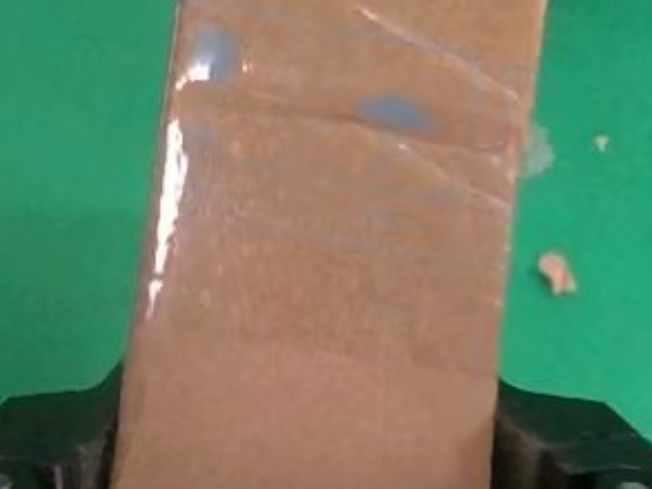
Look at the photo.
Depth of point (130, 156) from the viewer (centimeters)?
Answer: Measured from the camera, point (130, 156) is 39.4 centimeters away.
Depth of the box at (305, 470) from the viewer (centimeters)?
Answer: Measured from the camera, the box at (305, 470) is 12.8 centimeters away.
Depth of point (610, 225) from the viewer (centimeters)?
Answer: Measured from the camera, point (610, 225) is 40.7 centimeters away.
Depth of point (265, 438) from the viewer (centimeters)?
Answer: Measured from the camera, point (265, 438) is 12.8 centimeters away.
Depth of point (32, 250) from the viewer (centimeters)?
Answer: Measured from the camera, point (32, 250) is 38.3 centimeters away.
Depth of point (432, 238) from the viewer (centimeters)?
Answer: Measured from the camera, point (432, 238) is 13.3 centimeters away.
